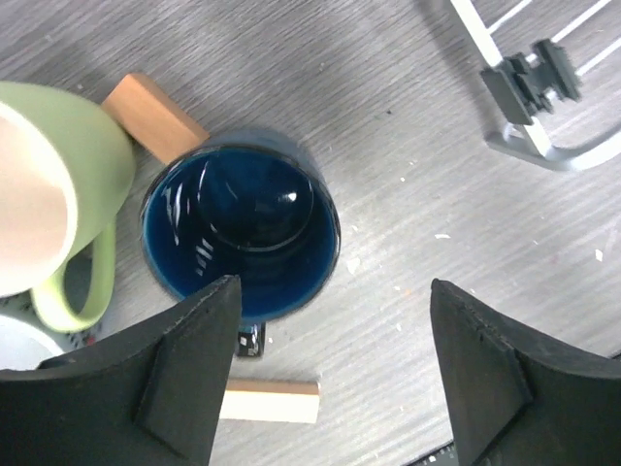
distance from the navy cup near <241, 233> to the green cup near <85, 136> is roughly 10.4 centimeters
Taking depth into account, pixel <504, 90> and the block near <155, 115> are 17.6 centimeters apart.
Pixel <153, 82> and pixel <258, 173> sit about 7.8 centimeters from each other.
The estimated depth of the navy cup near <241, 233> from the camera is 26.7 centimeters.
From the lens, the block near <155, 115> is about 23.0 centimeters away.
From the viewpoint of this photo, pixel <153, 82> is 24.7 centimeters away.
The segment joining pixel <495, 307> and pixel <478, 377> has a length of 23.5 centimeters.
